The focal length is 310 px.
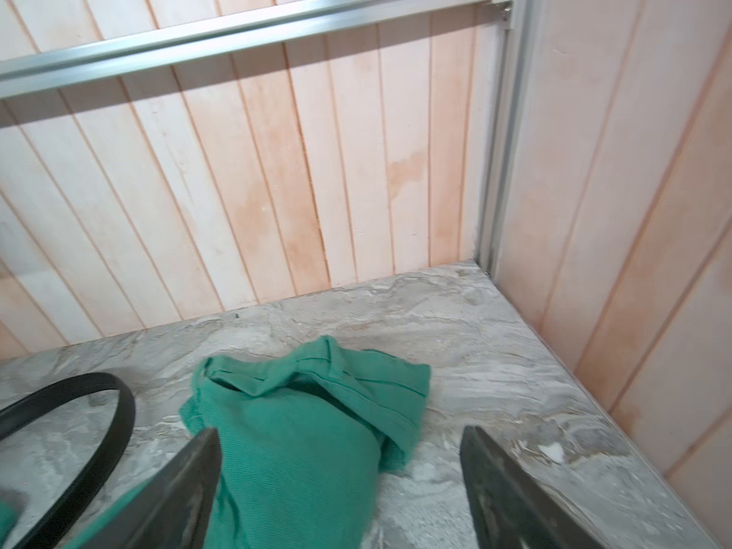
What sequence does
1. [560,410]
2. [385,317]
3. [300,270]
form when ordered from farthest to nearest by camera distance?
[300,270], [385,317], [560,410]

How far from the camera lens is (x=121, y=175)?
0.416 metres

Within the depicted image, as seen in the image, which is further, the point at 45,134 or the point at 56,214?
the point at 56,214

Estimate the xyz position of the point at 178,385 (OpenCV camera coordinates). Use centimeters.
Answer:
(-27.7, 15.3, 43.3)

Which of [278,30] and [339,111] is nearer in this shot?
[278,30]

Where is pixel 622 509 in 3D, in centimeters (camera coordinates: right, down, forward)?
(22.0, 18.9, 28.5)

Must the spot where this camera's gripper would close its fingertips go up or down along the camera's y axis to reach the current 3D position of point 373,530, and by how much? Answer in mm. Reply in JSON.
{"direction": "down", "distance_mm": 173}

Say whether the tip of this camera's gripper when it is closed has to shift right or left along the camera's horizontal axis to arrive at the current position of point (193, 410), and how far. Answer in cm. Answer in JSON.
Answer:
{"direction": "left", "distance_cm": 16.4}

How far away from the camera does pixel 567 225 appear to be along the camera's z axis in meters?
0.383

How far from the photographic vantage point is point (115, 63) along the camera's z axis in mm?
315

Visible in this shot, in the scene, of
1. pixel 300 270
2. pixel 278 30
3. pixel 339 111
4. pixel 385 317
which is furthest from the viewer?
pixel 300 270

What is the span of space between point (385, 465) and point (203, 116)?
45.5 cm

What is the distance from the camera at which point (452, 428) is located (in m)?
0.351

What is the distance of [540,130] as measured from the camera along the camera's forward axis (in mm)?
393

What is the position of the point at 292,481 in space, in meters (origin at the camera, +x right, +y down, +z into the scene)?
(-0.057, 0.146, 0.231)

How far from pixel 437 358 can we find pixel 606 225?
0.762 ft

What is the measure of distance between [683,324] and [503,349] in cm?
17.2

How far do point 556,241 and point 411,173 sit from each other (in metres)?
0.210

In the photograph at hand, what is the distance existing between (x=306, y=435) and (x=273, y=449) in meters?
0.029

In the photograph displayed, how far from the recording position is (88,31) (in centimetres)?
32.7

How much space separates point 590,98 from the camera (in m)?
0.324

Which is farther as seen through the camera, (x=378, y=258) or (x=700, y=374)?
(x=378, y=258)

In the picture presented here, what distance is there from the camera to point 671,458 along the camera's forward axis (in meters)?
0.315

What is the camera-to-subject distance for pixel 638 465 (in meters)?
0.309

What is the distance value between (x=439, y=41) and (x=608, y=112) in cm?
20.3

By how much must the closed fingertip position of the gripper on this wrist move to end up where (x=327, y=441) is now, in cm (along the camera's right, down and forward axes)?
(-2.7, 8.3, 16.5)

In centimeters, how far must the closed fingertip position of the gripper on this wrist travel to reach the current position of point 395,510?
26.3
